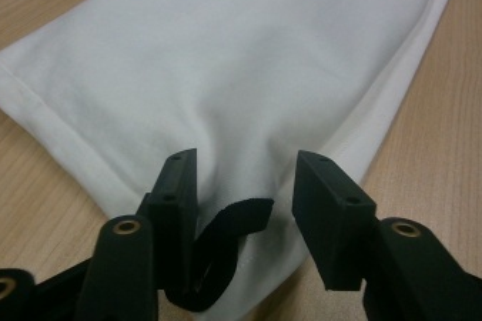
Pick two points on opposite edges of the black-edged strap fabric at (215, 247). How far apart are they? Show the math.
True size: about 1.3 cm
Edge pixels: (199, 237), (235, 260)
Size in the image = sqrt((235 - 199)^2 + (260 - 237)^2) = 43 px
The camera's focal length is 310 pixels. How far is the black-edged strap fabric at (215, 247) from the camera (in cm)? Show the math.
Distance = focal length * true size / size in the image = 310 * 1.3 / 43 = 9.4 cm
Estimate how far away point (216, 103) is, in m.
0.144
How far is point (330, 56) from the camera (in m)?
0.166
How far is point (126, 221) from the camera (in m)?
0.067
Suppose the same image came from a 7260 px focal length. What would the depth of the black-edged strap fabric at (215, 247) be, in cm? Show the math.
Distance = focal length * true size / size in the image = 7260 * 1.3 / 43 = 219.5 cm
